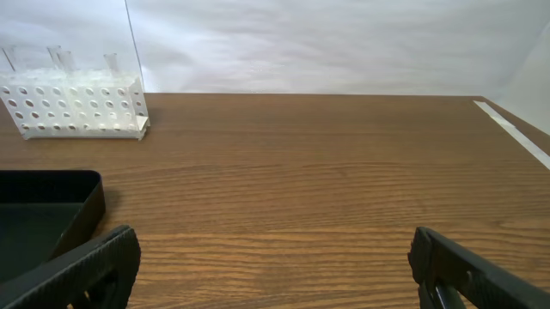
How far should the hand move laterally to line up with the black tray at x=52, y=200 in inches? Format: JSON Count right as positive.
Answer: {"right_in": -10.7}
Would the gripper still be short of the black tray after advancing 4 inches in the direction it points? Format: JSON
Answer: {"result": true}
